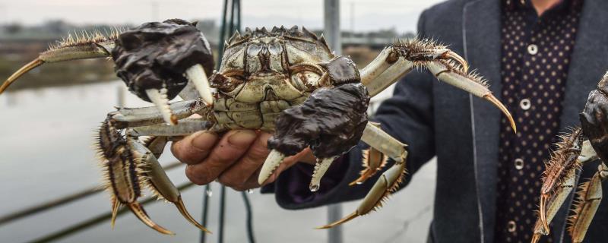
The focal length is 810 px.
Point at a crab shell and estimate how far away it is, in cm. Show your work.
Position in the image: (267, 77)
Endpoints: (207, 118), (321, 37)
Apparent span = sqrt((321 - 207)^2 + (118 - 37)^2) = 140 px
Physical span ≈ 8.5 cm
Depth = focal length * physical span / apparent span = 810 * 8.5 / 140 = 49.2 cm
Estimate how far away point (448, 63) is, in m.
0.48
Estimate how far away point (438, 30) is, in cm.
68.4
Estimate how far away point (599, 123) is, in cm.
39.3
